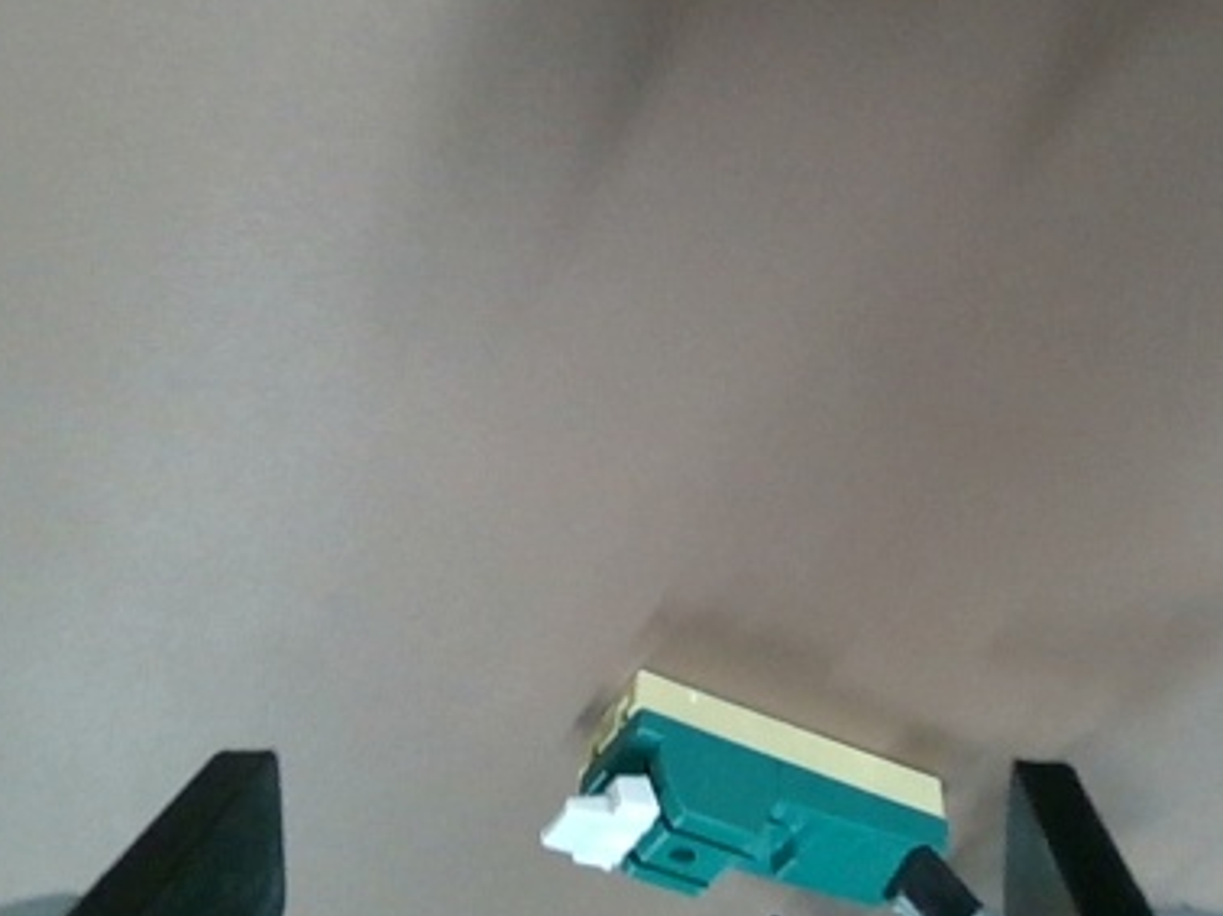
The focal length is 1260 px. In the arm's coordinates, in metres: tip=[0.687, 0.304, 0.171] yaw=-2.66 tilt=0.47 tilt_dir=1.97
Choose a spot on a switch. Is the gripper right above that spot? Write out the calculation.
Switch: at (765, 801)
Spot straight below the gripper: (714, 186)
Error right in the picture ≈ 0.014 m
Error up in the picture ≈ -0.205 m
Picture right, in the arm's axes = (cos(yaw), sin(yaw)) = (cos(-2.66), sin(-2.66)) = (-0.886, -0.463)
Picture up, in the arm's axes = (-sin(yaw), cos(yaw)) = (0.463, -0.886)
Move = error right × picture right + error up × picture up = 0.014 × (-0.886, -0.463) + (-0.205) × (0.463, -0.886) = (-0.107, 0.175) m
Target = tip + move = (0.687, 0.304) + (-0.107, 0.175) = (0.580, 0.479) m
Distance to move = √((-0.107)² + 0.175²) = 0.205 m
Lined up (within 0.02 m)? 0.205 ≥ 0.02, so no
